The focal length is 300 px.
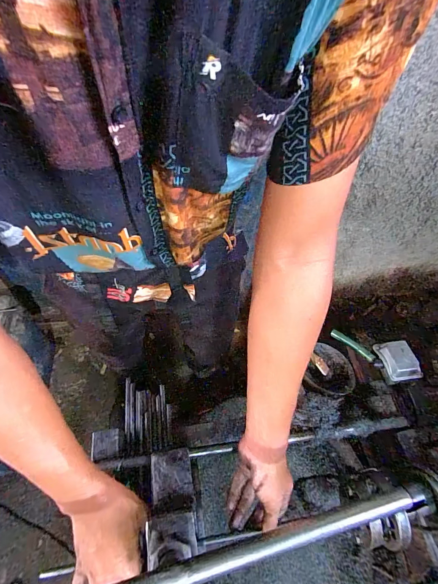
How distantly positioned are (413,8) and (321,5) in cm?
6.0

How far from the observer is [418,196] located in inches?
38.20

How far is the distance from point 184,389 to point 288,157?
0.47 meters

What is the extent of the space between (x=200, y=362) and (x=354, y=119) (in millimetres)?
479

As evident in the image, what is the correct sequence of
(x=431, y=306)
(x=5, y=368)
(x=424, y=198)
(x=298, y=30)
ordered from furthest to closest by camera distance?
1. (x=431, y=306)
2. (x=424, y=198)
3. (x=5, y=368)
4. (x=298, y=30)

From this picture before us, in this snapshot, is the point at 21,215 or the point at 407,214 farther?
the point at 407,214

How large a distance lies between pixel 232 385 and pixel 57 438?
0.34 meters

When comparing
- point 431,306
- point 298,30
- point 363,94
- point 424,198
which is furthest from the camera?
point 431,306

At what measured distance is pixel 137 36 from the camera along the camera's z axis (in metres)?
0.17

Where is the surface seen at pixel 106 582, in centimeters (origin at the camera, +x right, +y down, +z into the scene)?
(-11.7, 30.2, 31.5)

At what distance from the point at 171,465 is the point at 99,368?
21.9cm

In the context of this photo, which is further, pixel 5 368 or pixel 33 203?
pixel 5 368

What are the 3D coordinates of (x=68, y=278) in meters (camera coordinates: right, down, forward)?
(-0.232, -0.020, 0.468)

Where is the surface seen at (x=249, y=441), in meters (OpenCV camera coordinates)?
(0.039, 0.188, 0.381)

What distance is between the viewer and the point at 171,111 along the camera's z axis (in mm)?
197

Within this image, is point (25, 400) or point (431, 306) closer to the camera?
point (25, 400)

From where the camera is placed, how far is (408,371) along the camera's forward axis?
61.3cm

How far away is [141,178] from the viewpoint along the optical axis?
0.826ft

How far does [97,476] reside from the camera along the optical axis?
1.091 feet

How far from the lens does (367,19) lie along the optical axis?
17.5 centimetres

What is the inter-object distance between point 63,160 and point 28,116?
0.104 ft

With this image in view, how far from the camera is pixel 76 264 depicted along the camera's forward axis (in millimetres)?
353

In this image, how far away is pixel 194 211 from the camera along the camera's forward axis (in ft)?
0.94
